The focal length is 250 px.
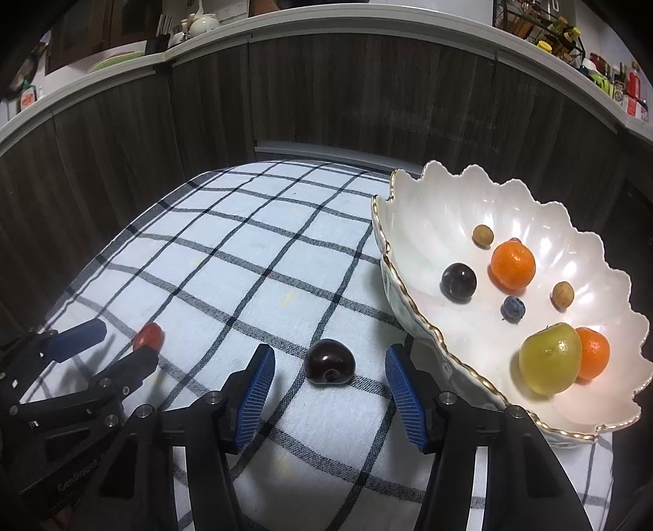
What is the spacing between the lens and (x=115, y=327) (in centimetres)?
15.1

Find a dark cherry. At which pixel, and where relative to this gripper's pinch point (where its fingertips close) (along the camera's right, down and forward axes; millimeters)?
(330, 362), offset (-1, 7, 2)

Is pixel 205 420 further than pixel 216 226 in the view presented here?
No

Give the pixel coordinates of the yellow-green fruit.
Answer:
[549, 359]

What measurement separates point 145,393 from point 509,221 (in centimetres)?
37.7

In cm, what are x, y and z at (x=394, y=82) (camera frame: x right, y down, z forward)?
(14.1, -43.1, 40.5)

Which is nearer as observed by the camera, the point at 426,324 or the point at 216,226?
the point at 426,324

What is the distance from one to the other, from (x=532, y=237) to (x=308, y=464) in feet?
1.016

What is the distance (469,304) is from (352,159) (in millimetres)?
514

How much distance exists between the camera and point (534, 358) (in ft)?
0.363

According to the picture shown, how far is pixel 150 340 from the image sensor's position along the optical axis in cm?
13.8

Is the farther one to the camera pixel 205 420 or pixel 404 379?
pixel 404 379

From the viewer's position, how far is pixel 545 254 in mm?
209

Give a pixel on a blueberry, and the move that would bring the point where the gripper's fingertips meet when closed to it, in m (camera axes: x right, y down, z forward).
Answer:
(513,308), offset (0.143, -0.016, 0.029)

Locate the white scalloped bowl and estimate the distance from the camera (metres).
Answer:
[449, 196], 0.232 metres

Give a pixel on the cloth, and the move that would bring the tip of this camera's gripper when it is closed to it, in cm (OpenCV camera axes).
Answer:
[245, 253], offset (-7.6, -6.2, 8.7)

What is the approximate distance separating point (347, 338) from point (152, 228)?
10.04 inches

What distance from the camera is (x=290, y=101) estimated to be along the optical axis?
1.691ft

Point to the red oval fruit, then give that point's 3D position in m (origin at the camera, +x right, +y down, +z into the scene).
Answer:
[148,336], at (-0.126, 0.038, 0.138)

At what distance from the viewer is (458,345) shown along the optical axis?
148 mm

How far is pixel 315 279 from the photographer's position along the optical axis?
0.199 meters

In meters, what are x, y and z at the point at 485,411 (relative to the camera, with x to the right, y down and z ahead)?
(0.053, 0.045, 0.066)

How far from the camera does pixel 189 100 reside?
1.880 ft
